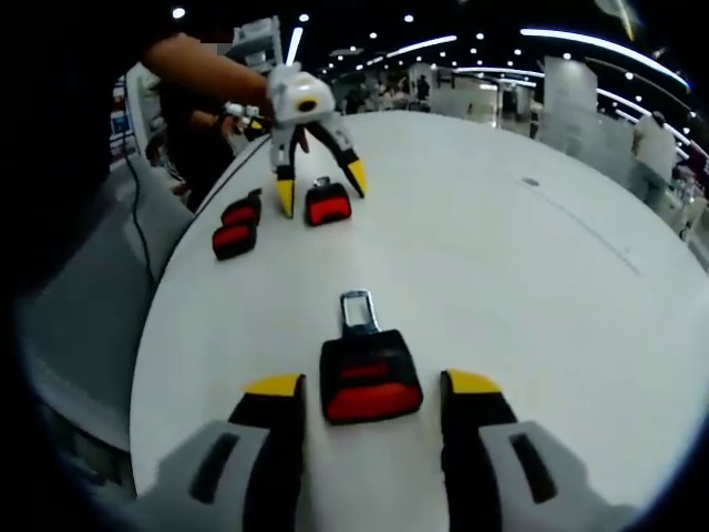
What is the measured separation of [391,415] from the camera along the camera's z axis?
0.098 metres

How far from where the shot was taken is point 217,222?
0.325m

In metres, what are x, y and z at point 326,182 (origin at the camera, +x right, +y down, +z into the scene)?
(-0.055, -0.142, 0.350)

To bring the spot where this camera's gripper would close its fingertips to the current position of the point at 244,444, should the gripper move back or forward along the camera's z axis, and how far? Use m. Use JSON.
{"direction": "back", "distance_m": 0.077}

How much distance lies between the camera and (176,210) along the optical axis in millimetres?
339

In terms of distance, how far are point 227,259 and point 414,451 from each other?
10.16 inches

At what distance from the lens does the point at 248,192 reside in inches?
15.23

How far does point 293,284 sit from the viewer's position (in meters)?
0.200

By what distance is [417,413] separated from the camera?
11.2 cm

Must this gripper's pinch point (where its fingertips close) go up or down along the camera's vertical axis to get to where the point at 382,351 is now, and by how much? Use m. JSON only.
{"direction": "up", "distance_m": 0.022}

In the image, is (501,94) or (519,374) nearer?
(519,374)

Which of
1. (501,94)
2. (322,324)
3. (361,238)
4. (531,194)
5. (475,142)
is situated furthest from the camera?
(501,94)

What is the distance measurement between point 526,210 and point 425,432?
0.308 metres

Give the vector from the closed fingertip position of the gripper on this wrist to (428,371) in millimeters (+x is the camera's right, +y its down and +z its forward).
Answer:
(37, 0, 6)

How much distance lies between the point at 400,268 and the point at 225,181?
0.543m

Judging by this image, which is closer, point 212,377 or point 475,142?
point 212,377

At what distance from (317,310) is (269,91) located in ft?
0.856

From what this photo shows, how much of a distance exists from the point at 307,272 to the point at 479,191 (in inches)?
10.80

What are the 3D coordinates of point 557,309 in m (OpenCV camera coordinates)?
(0.167, 0.032, 0.145)

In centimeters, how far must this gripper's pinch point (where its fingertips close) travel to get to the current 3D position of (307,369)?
4.2

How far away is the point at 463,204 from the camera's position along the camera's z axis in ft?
0.905

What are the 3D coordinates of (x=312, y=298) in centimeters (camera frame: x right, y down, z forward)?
(-3.9, 2.2, 18.5)

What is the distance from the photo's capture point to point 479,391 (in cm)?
8.0

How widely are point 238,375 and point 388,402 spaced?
108 millimetres

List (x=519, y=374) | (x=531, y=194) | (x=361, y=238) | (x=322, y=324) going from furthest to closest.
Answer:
(x=531, y=194), (x=361, y=238), (x=322, y=324), (x=519, y=374)

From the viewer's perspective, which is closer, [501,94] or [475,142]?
[475,142]

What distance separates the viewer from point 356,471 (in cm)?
9.1
